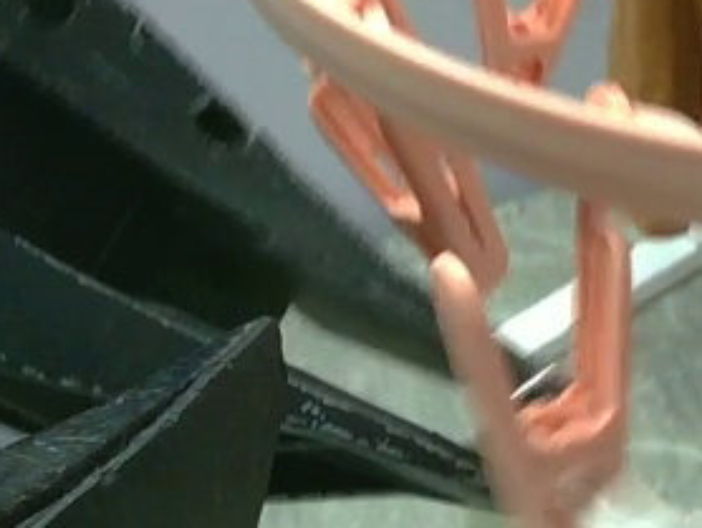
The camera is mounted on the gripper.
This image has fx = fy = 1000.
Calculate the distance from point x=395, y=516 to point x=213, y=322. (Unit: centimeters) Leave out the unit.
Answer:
42.4
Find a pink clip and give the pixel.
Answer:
x=566, y=418
